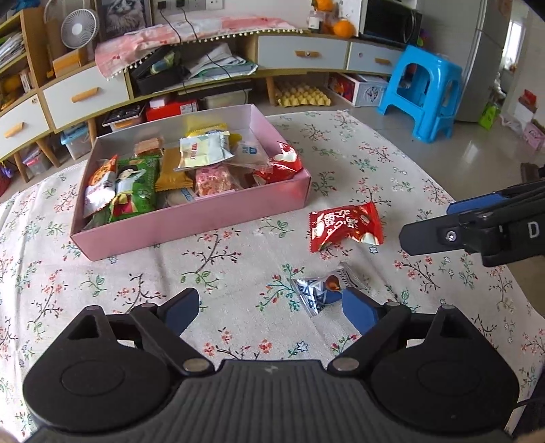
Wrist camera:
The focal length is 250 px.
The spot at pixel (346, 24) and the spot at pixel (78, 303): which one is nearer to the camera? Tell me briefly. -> The spot at pixel (78, 303) is nearer.
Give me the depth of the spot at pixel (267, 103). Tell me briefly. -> About 113 cm.
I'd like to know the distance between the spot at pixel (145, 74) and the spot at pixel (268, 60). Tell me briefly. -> Roughly 52 cm in a straight line.
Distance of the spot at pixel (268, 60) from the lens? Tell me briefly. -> Maybe 91 cm.
